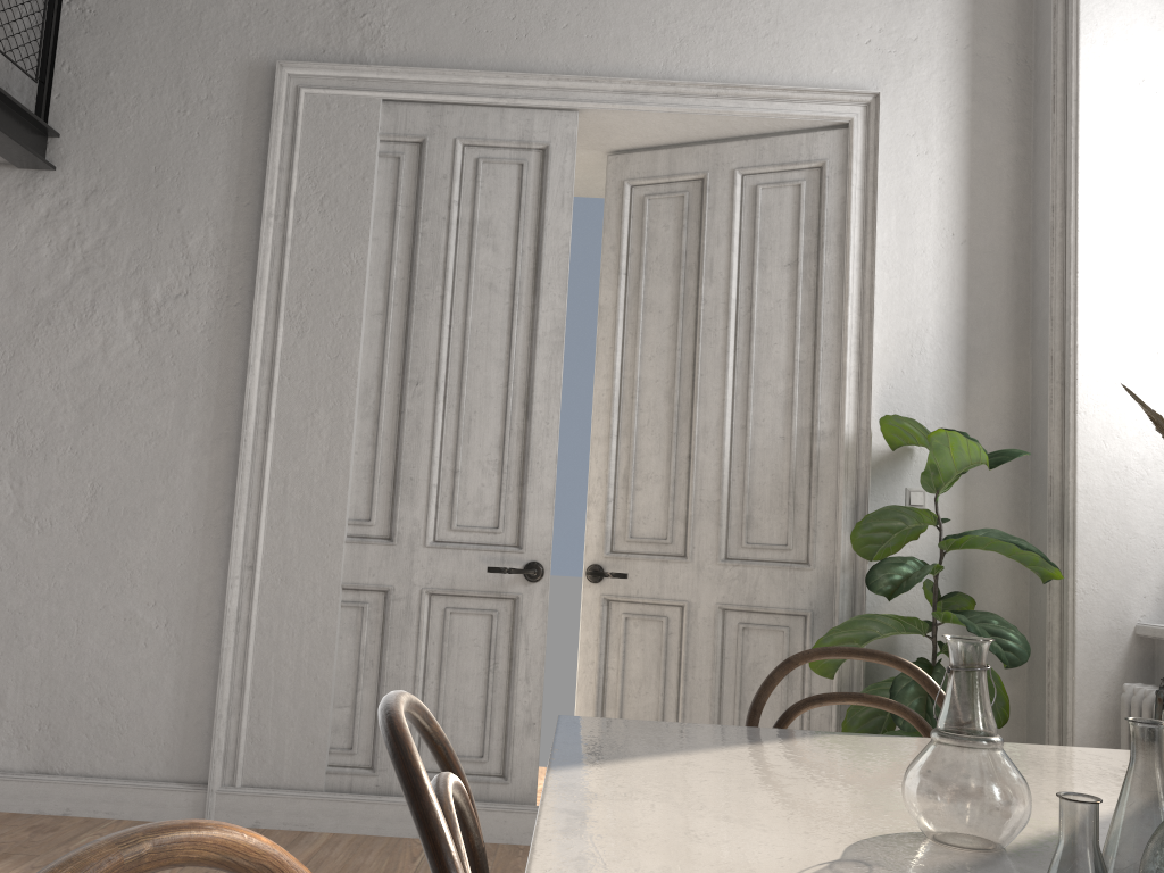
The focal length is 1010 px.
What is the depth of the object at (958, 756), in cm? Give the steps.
Edge pixels: (947, 636), (1003, 848)
True size ~ 24.0 cm
Apparent size = sqrt((1003 - 947)**2 + (848 - 636)**2) = 219 px
Distance = focal length * true size / apparent size = 1010 * 24.0 / 219 = 110.7 cm
